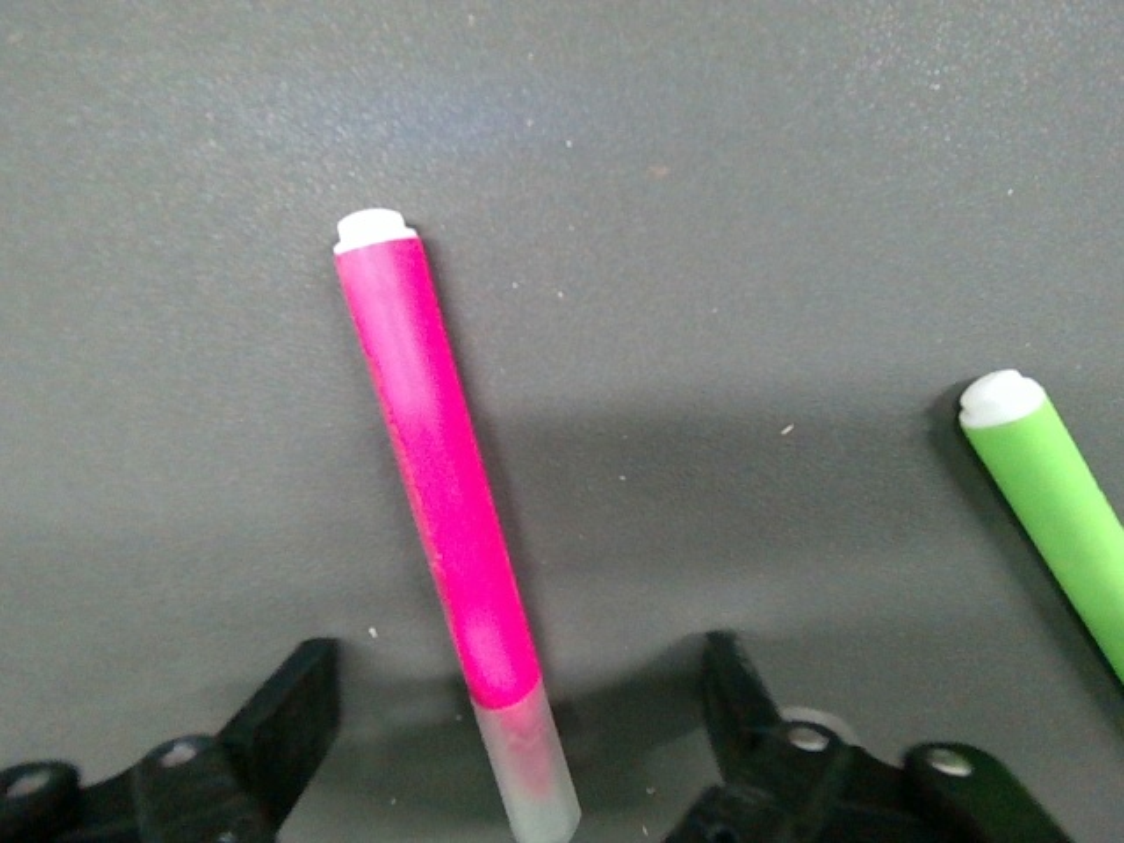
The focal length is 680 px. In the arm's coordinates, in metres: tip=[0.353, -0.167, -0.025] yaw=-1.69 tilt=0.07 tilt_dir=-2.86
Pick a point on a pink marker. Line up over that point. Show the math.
Pink marker: at (380, 255)
Spot straight below the gripper: (524, 686)
Offset right in the image ~ -0.021 m
Offset up in the image ~ 0.099 m
Image right, in the arm's axes = (cos(yaw), sin(yaw)) = (cos(-1.69), sin(-1.69)) = (-0.119, -0.993)
Image up, in the arm's axes = (-sin(yaw), cos(yaw)) = (0.993, -0.119)
Move = offset right * image right + offset up * image up = -0.021 * (-0.119, -0.993) + 0.099 * (0.993, -0.119) = (0.101, 0.009) m
Target = tip + move = (0.353, -0.167) + (0.101, 0.009) = (0.454, -0.158) m
Distance to move = sqrt(0.101**2 + 0.009**2) = 0.101 m
Already lined up (within 0.02 m)? 0.101 >= 0.02, so no
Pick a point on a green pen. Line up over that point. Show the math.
Green pen: at (1012, 425)
Spot straight below the gripper: (524, 686)
Offset right in the image ~ 0.096 m
Offset up in the image ~ 0.066 m
Image right, in the arm's axes = (cos(yaw), sin(yaw)) = (cos(-1.69), sin(-1.69)) = (-0.119, -0.993)
Image up, in the arm's axes = (-sin(yaw), cos(yaw)) = (0.993, -0.119)
Move = offset right * image right + offset up * image up = 0.096 * (-0.119, -0.993) + 0.066 * (0.993, -0.119) = (0.054, -0.103) m
Target = tip + move = (0.353, -0.167) + (0.054, -0.103) = (0.407, -0.270) m
Distance to move = sqrt(0.054**2 + (-0.103)**2) = 0.116 m
Already lined up (within 0.02 m)? 0.116 >= 0.02, so no
